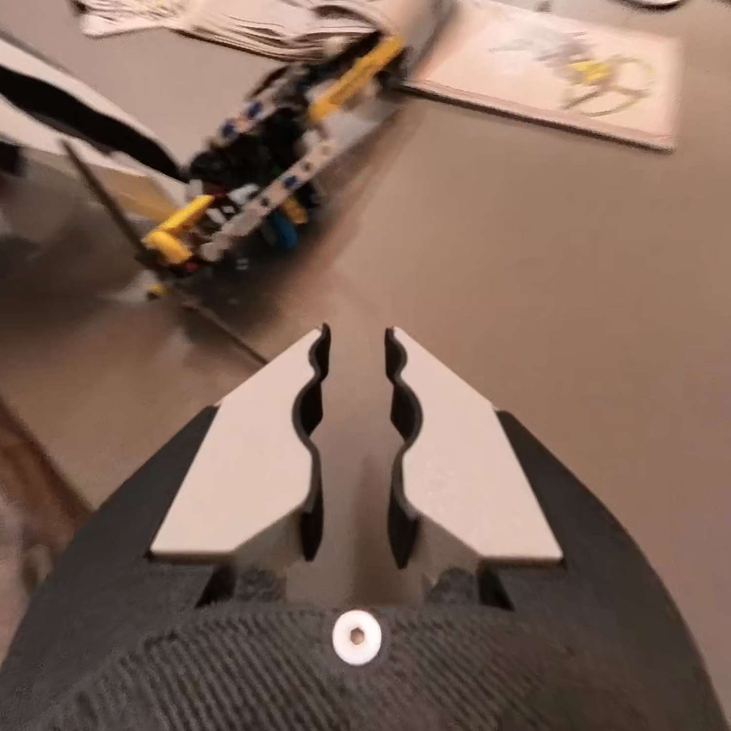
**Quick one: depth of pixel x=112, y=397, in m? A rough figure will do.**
Looks like 0.19m.

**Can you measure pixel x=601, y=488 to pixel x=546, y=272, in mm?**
It comes to 118mm.

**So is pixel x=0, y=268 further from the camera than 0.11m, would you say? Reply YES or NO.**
YES

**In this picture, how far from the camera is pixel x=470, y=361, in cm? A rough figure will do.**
I'd estimate 20cm.

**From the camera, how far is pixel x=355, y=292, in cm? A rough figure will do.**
I'd estimate 22cm.

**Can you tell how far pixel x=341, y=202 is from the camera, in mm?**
Roughly 242mm.

